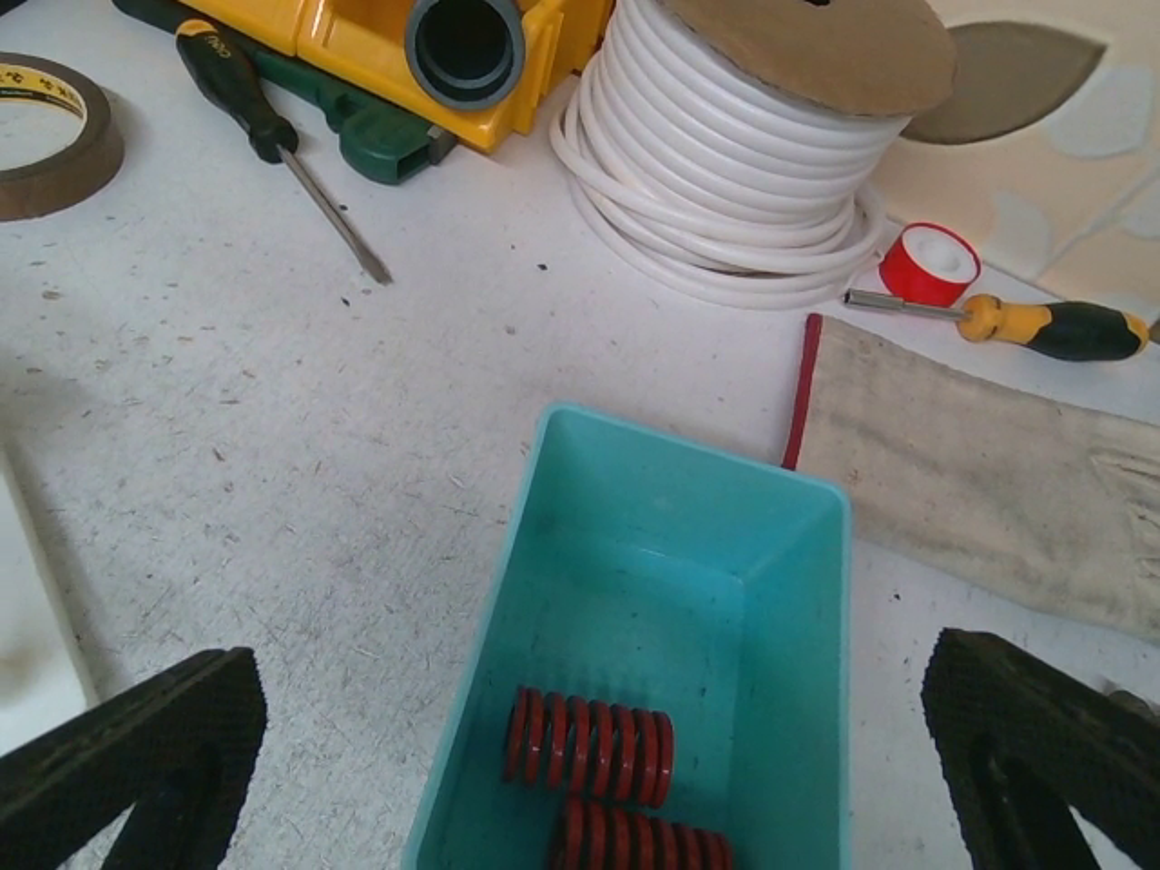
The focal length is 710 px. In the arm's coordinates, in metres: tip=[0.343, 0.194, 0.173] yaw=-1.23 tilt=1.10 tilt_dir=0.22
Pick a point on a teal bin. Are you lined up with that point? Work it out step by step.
Teal bin: pixel (675, 579)
Where the gripper would land, going straight down: (468, 815)
Gap right in the picture ≈ 0.074 m
Gap up in the picture ≈ 0.087 m
Picture right, in the arm's axes = (cos(yaw), sin(yaw)) = (cos(-1.23), sin(-1.23)) = (0.334, -0.942)
Picture up, in the arm's axes = (-sin(yaw), cos(yaw)) = (0.942, 0.334)
Move = gap right * picture right + gap up * picture up = 0.074 * (0.334, -0.942) + 0.087 * (0.942, 0.334) = (0.107, -0.041) m
New position = tip + move = (0.343, 0.194) + (0.107, -0.041) = (0.450, 0.153) m
Length of the move = sqrt(0.107^2 + (-0.041)^2) = 0.115 m
Lined up (within 0.02 m)? 0.115 >= 0.02, so no
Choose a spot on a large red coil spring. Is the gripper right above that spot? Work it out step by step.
Large red coil spring: pixel (613, 753)
Where the gripper would land, going straight down: (468, 815)
Gap right in the picture ≈ 0.041 m
Gap up in the picture ≈ 0.016 m
Picture right, in the arm's axes = (cos(yaw), sin(yaw)) = (cos(-1.23), sin(-1.23)) = (0.334, -0.942)
Picture up, in the arm's axes = (-sin(yaw), cos(yaw)) = (0.942, 0.334)
Move = gap right * picture right + gap up * picture up = 0.041 * (0.334, -0.942) + 0.016 * (0.942, 0.334) = (0.029, -0.033) m
New position = tip + move = (0.343, 0.194) + (0.029, -0.033) = (0.372, 0.161) m
Length of the move = sqrt(0.029^2 + (-0.033)^2) = 0.044 m
Lined up (within 0.02 m)? 0.044 >= 0.02, so no
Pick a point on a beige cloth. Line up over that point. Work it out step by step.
Beige cloth: pixel (1012, 490)
Where the gripper would land, going straight down: (468, 815)
Gap right in the picture ≈ 0.234 m
Gap up in the picture ≈ 0.138 m
Picture right, in the arm's axes = (cos(yaw), sin(yaw)) = (cos(-1.23), sin(-1.23)) = (0.334, -0.942)
Picture up, in the arm's axes = (-sin(yaw), cos(yaw)) = (0.942, 0.334)
Move = gap right * picture right + gap up * picture up = 0.234 * (0.334, -0.942) + 0.138 * (0.942, 0.334) = (0.208, -0.174) m
New position = tip + move = (0.343, 0.194) + (0.208, -0.174) = (0.551, 0.020) m
Length of the move = sqrt(0.208^2 + (-0.174)^2) = 0.271 m
Already lined up (within 0.02 m)? 0.271 >= 0.02, so no
